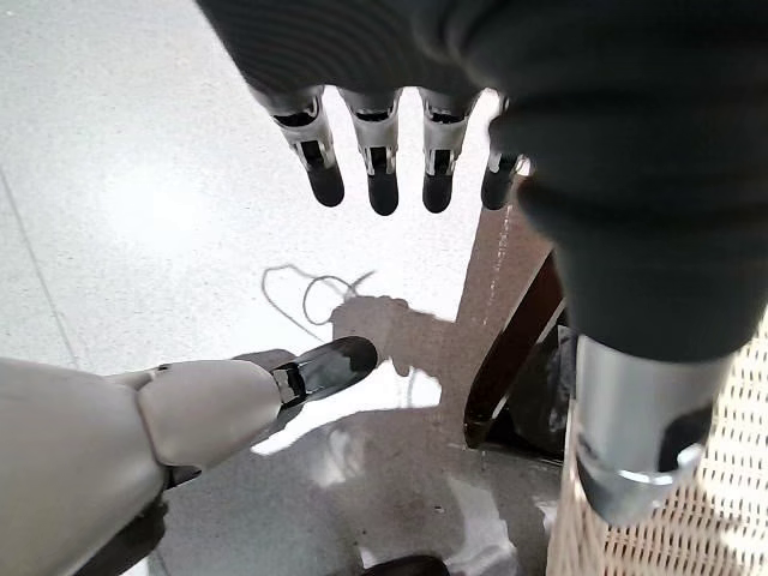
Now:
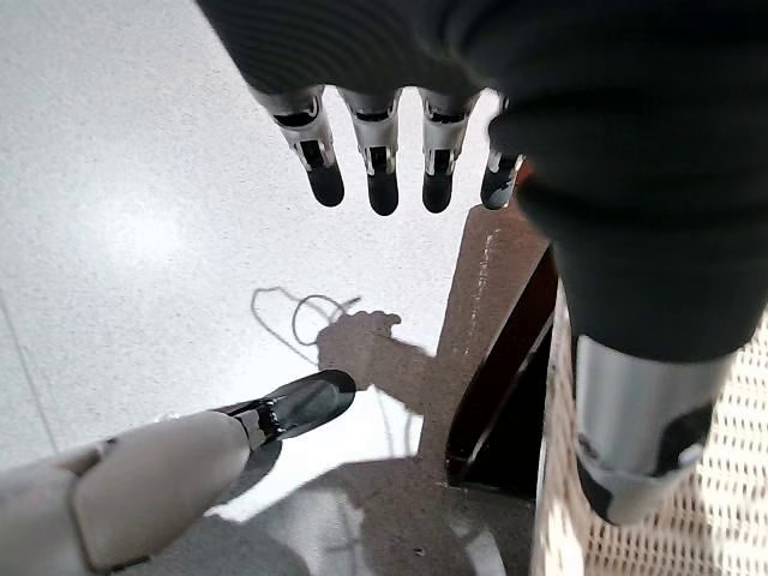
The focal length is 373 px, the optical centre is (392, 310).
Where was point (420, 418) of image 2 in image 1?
[439, 384]
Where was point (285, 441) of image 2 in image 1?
[309, 402]
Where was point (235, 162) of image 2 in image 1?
[256, 132]
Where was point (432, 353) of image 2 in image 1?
[451, 323]
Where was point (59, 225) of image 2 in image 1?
[88, 195]
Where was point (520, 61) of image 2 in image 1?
on the gripper
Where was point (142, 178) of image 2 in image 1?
[165, 148]
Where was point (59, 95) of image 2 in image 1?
[81, 66]
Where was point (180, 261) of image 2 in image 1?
[205, 231]
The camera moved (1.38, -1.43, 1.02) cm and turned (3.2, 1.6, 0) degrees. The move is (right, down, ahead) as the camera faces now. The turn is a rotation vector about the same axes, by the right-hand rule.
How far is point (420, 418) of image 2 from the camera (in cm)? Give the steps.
In image 1: (439, 384)
Lens distortion: small
Without the rotation = (439, 384) rotated by (-3.2, -1.6, 0) degrees = (429, 406)
Shift in y = 406 - 418 = -12 px
Pixels from centre = 406 - 310 = 96 px
Depth = (focal length · move down - pixels from centre · move ahead) / shift = (373 · (-1.43) - 96 · 1.02) / (-12) = (-533.39 - 97.92) / (-12) = -631.31 / (-12) = 52.6 cm
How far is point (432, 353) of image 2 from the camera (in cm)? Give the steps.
In image 1: (451, 323)
Lens distortion: small
Without the rotation = (451, 323) rotated by (-3.2, -1.6, 0) degrees = (441, 344)
Shift in x = 441 - 432 = 9 px, too small to triangulate
Depth by eye ≈ 55.4 cm
